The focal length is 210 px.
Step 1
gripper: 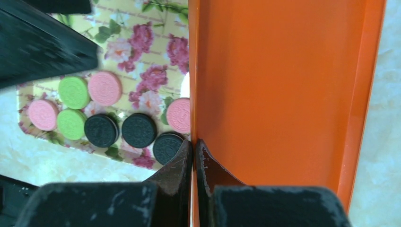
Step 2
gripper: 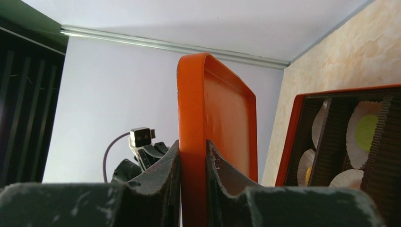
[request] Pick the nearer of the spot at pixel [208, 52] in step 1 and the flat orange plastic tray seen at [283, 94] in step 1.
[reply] the spot at pixel [208, 52] in step 1
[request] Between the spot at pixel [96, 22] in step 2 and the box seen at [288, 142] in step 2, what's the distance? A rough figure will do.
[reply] approximately 78 cm
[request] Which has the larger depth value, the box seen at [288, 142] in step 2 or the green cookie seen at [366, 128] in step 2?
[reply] the box
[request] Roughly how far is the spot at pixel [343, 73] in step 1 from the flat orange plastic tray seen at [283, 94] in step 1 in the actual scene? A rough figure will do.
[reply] approximately 8 cm
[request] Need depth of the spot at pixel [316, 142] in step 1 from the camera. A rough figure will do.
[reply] approximately 22 cm
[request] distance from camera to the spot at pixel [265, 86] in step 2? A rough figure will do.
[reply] approximately 80 cm
